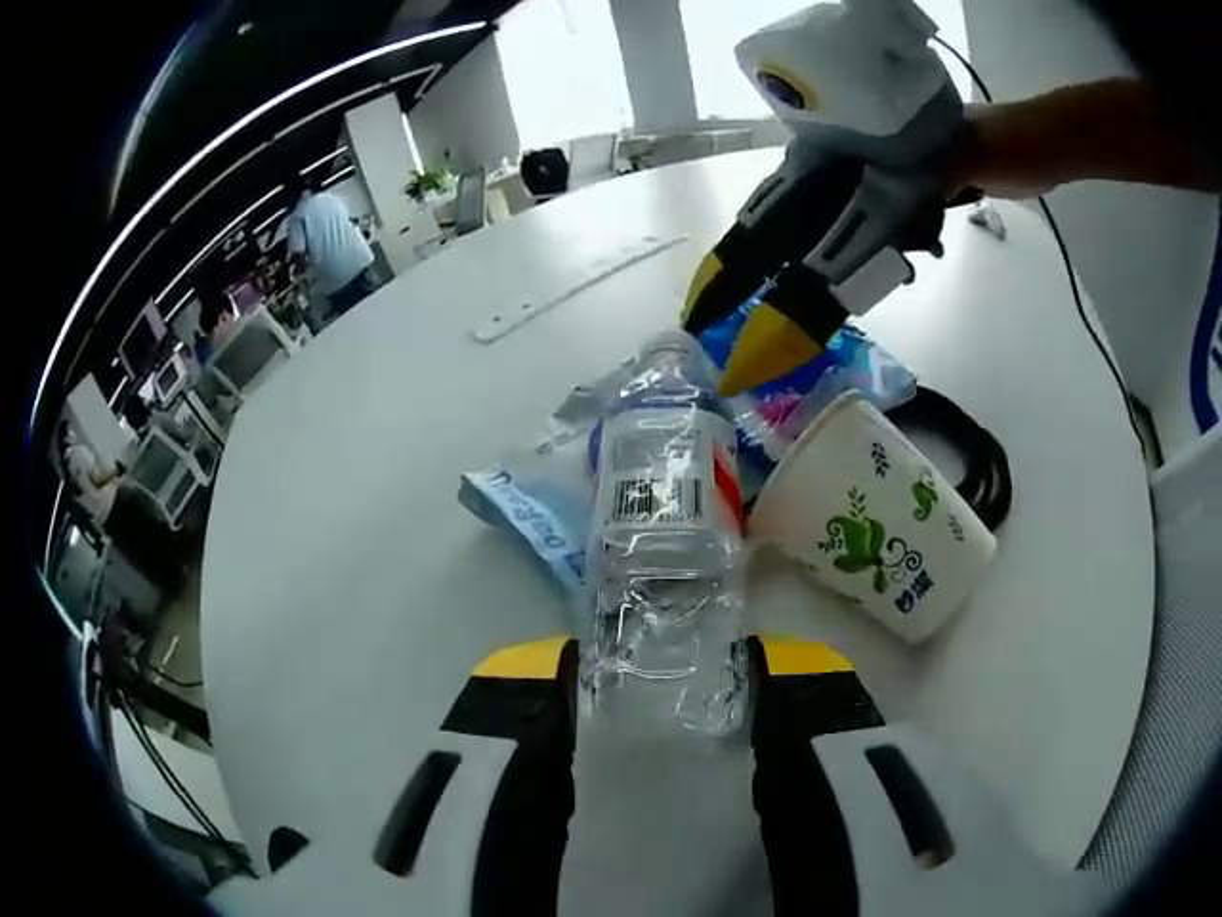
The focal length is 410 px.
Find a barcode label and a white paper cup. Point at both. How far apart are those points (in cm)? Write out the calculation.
Barcode label: pixel (655, 501), depth ≈ 12.4 cm
White paper cup: pixel (854, 505), depth ≈ 12.0 cm
Offset in the image plane ≈ 6.5 cm
Depth offset = 12.4 − 12.0 = 0.4 cm
Distance = √(offset in the image plane² + depth offset²) = √(6.5² + 0.4²) = 6.5 cm
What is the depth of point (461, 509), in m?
0.221
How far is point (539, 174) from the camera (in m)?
1.827
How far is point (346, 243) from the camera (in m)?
1.493
